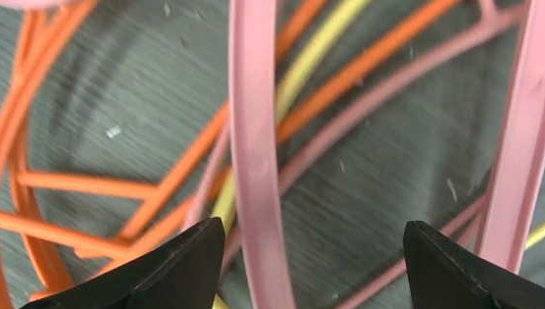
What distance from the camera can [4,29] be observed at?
0.644 ft

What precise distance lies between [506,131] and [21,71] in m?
0.183

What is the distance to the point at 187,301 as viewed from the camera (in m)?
0.111

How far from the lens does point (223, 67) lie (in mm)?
183

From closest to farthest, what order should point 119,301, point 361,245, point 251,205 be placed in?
point 119,301 → point 251,205 → point 361,245

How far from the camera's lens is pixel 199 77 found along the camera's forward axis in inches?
7.30

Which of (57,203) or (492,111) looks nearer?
(492,111)

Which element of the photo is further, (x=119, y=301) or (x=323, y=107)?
(x=323, y=107)

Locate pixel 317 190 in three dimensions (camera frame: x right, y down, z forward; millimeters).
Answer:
(20, 16, 183)

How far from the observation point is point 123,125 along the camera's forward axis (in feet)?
0.631

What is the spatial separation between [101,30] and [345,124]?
110 millimetres

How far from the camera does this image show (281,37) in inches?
6.86

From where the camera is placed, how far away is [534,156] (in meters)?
0.142

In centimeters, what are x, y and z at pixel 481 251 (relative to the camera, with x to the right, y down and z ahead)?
(8.0, 3.7, 15.3)

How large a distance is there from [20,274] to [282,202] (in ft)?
0.419

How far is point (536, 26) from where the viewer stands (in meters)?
0.136

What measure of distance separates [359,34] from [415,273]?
9.8 cm

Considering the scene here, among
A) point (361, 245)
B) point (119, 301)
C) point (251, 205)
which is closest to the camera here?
point (119, 301)

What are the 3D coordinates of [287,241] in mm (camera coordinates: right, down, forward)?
(7, 39, 187)

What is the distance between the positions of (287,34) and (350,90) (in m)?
0.034

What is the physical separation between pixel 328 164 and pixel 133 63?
3.67 inches

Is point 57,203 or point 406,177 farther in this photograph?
point 57,203

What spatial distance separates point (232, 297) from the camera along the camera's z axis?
193 millimetres
